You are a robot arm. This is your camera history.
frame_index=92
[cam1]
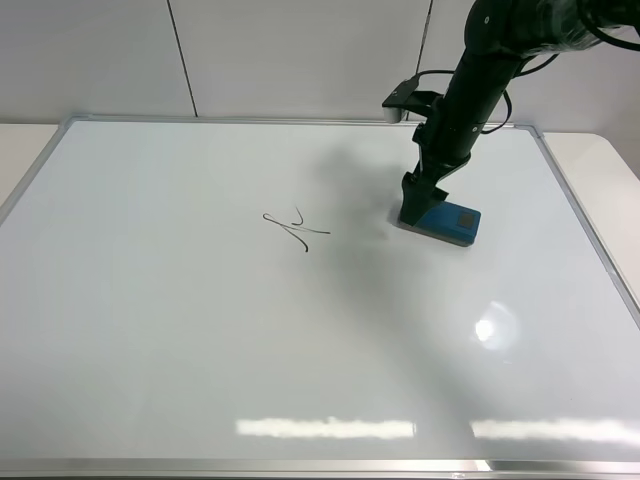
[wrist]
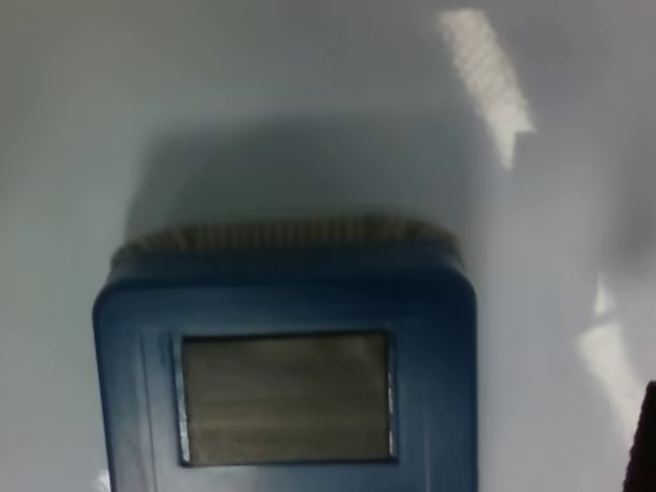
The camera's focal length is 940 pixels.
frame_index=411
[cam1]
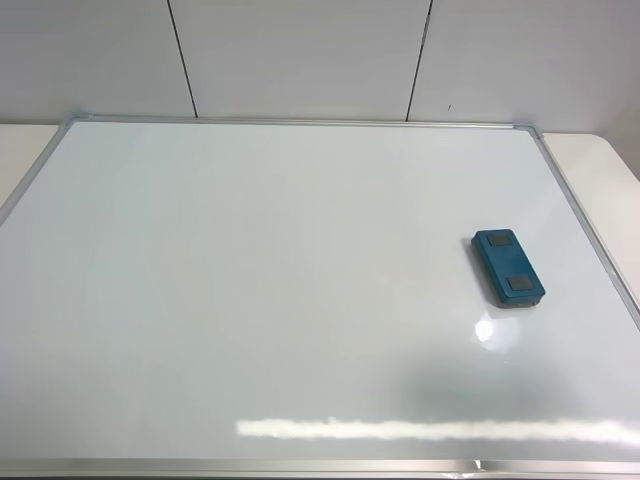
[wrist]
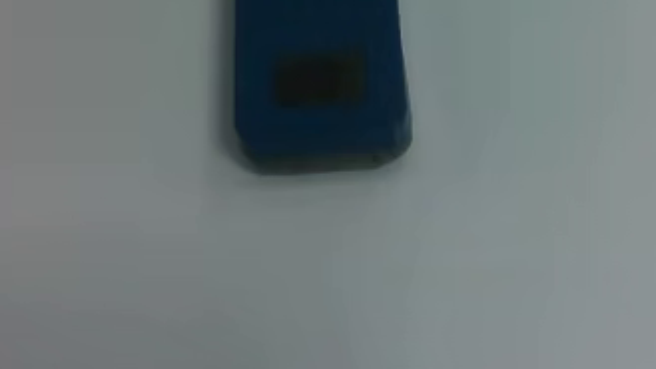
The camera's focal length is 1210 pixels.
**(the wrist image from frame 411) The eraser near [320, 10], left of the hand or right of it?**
Left.

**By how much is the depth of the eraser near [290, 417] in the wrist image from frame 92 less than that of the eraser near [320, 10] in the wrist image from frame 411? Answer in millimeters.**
259 mm.

